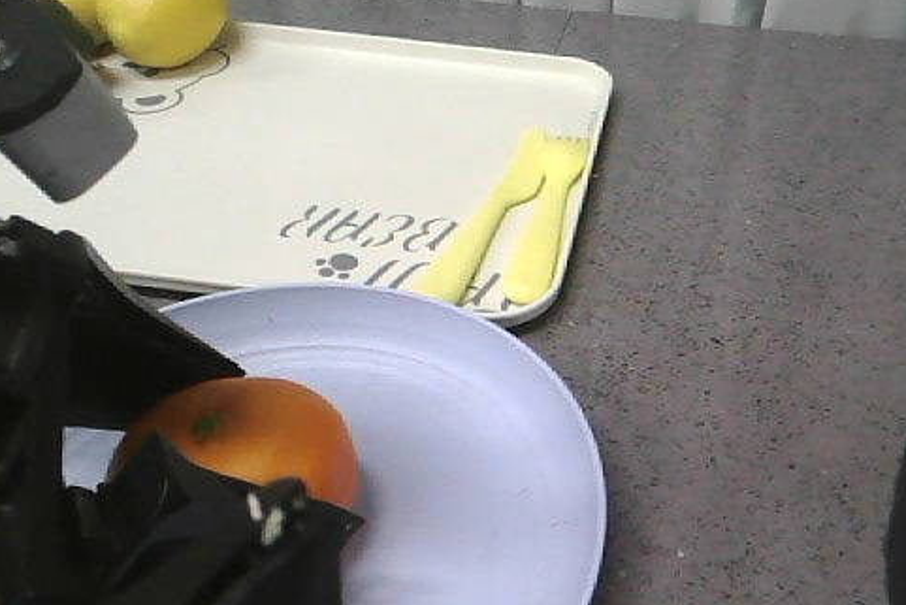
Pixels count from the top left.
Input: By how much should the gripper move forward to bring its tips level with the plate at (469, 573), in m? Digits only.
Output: 0.159
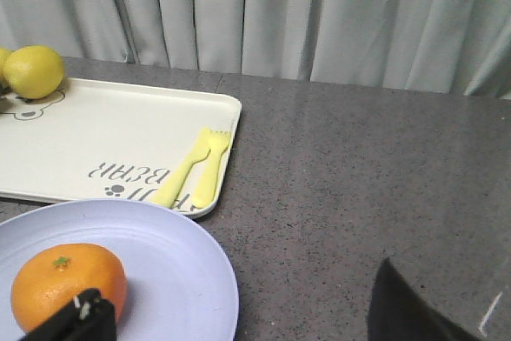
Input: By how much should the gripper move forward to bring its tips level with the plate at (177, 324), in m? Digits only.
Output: 0.167
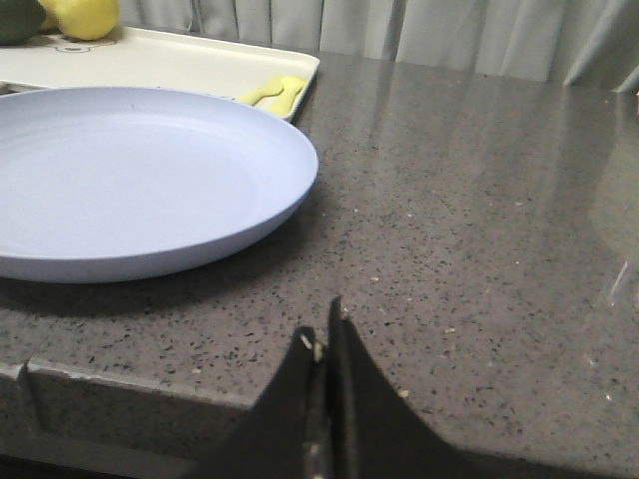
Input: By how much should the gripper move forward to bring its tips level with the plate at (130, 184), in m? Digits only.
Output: 0.195
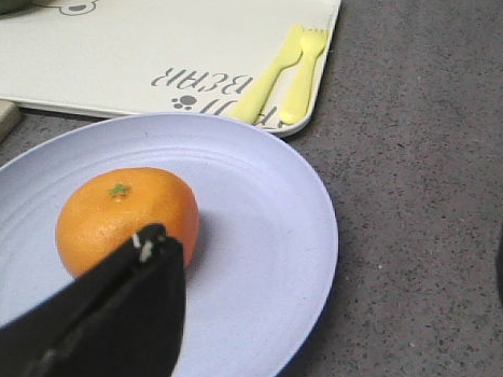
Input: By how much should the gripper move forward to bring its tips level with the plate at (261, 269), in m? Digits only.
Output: 0.166
